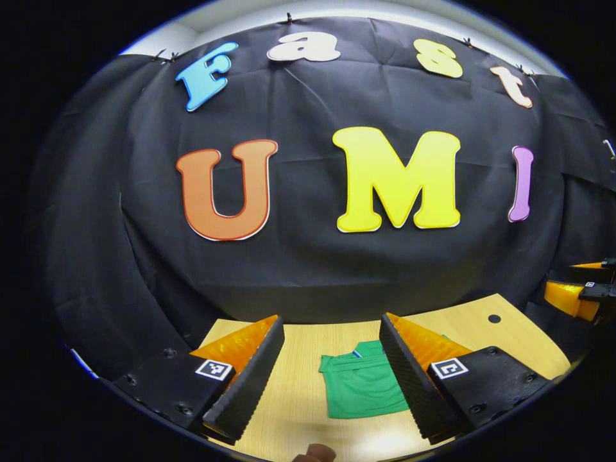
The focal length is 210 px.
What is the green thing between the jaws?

It is a folded piece of green cloth that looks like a shirt.

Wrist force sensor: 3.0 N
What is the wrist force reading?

3.0 N

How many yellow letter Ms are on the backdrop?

There is one yellow M on the backdrop.

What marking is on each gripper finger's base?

Each has a square black-and-white marker, like a fiducial tag.

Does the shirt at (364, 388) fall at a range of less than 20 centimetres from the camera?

no

